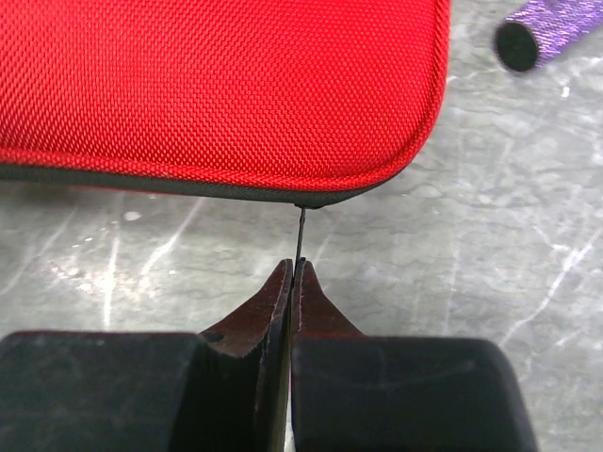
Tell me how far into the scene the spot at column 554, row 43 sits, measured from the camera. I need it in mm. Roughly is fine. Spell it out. two hundred eleven millimetres
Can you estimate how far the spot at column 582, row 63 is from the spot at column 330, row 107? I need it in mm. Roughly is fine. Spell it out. two hundred thirty-seven millimetres
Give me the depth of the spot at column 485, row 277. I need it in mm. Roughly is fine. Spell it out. two hundred forty-five millimetres
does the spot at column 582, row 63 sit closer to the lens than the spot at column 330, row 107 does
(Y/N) N
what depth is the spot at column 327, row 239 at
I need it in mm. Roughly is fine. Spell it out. two hundred twenty-five millimetres
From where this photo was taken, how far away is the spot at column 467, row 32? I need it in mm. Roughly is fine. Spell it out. two hundred thirty-seven millimetres
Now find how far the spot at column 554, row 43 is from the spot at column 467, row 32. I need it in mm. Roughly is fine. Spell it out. fifty-one millimetres
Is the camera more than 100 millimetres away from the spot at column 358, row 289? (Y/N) Y
